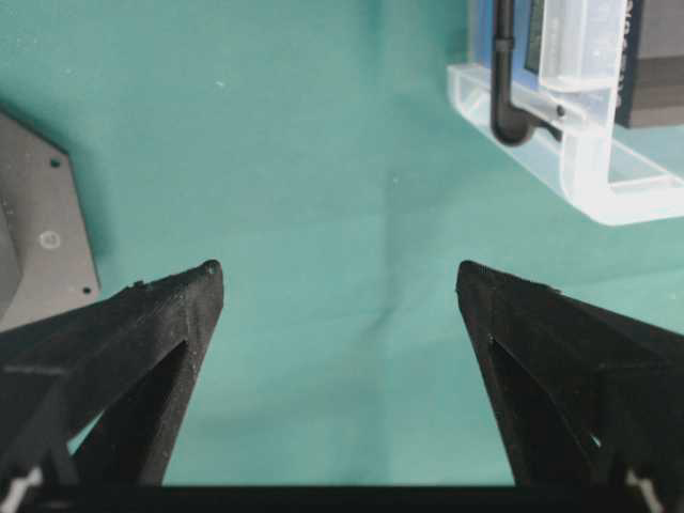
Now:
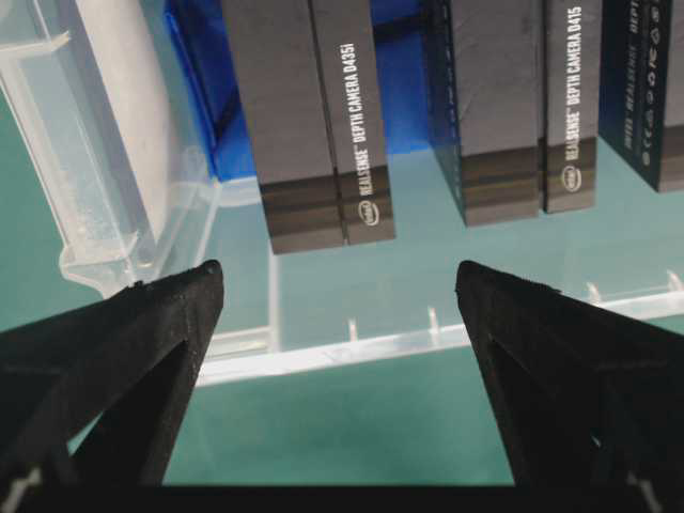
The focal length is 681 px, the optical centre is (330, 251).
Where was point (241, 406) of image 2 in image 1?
[429, 339]
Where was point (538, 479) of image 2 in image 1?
on the gripper
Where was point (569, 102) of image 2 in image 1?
out of view
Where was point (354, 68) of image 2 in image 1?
out of view
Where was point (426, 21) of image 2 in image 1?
out of view
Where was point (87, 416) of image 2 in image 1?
on the gripper
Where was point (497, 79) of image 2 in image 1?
out of view
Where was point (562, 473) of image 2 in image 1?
on the gripper
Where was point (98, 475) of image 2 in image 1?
on the gripper
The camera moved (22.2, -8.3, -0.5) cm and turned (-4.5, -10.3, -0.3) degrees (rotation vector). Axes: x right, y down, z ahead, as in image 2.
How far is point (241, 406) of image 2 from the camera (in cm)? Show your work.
Match in image 1: (429, 339)
Lens distortion: small
Corrected for the turn = (429, 339) rotated by (4.5, 10.3, 0.3) degrees = (557, 288)
Parallax in x = 557 - 241 = 316 px
Pixels from centre = 557 - 330 = 227 px
Depth = (focal length * move right - pixels from centre * move ahead) / parallax = (681 * 22.2 - 227 * (-0.5)) / 316 = (15118.2 - (-113.5)) / 316 = 15231.7 / 316 = 48.2 cm
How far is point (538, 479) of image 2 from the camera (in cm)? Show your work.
Match in image 1: it moves with the camera, so can't triangulate
Depth ~ 12.0 cm
